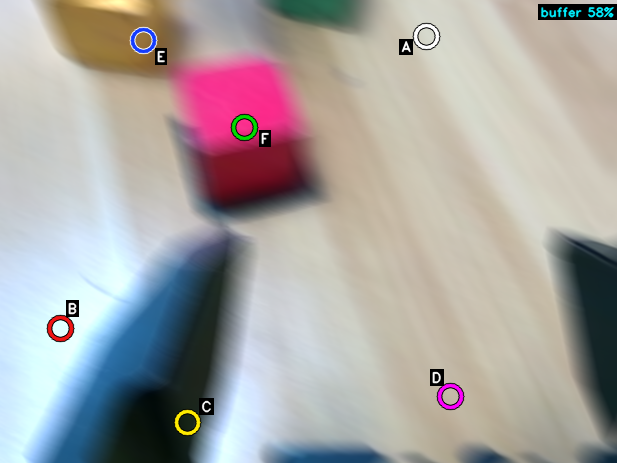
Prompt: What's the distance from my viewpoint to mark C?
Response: In camera coordinates, mark C has a depth of 0.090 m.

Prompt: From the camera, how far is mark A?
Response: As far as I can tell, mark A is 0.291 m from the camera.

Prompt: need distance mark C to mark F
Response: distance from mark C to mark F is roughly 0.139 m

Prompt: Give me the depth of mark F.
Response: The camera sees mark F at a depth of 0.211 m.

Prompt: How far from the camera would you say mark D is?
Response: The z-distance from the camera to mark D is 0.205 m.

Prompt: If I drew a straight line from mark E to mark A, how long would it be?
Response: Measured in 3D, the distance from mark E to mark A is 0.142 m.

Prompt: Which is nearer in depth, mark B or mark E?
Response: In the comparison between mark B and mark E, the closer to the camera is mark B.

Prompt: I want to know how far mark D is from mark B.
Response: The distance separating mark D and mark B is roughly 0.146 m.

